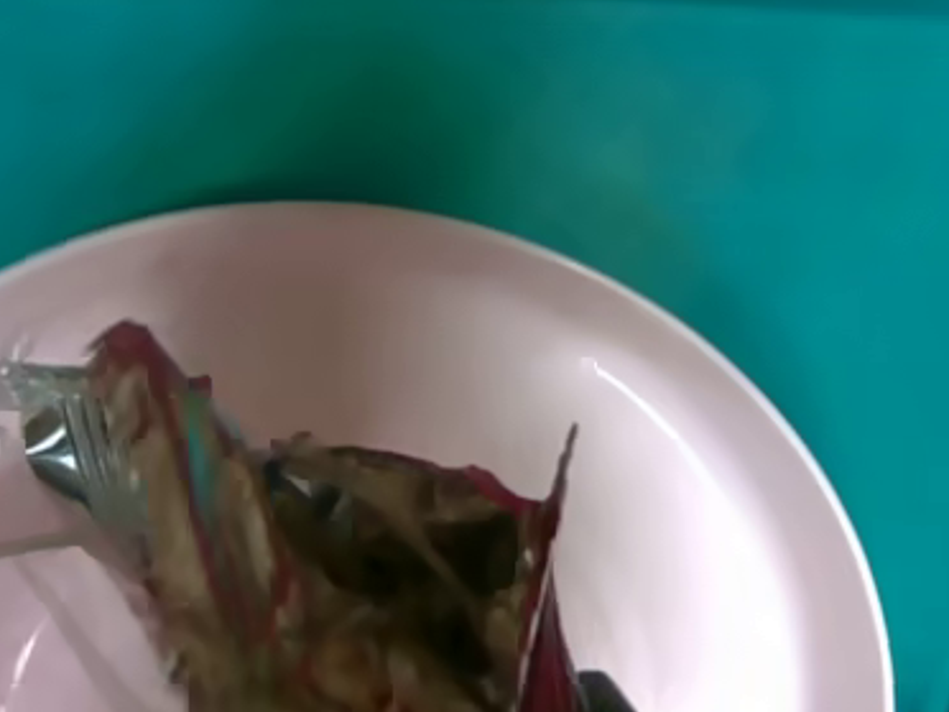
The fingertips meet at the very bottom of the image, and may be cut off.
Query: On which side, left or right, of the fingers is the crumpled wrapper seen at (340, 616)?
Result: Left.
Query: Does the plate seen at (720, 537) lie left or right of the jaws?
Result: Right.
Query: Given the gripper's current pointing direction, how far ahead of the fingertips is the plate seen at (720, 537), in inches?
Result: 1.7 inches.
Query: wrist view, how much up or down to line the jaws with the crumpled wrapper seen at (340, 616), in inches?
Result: Up 0.9 inches.
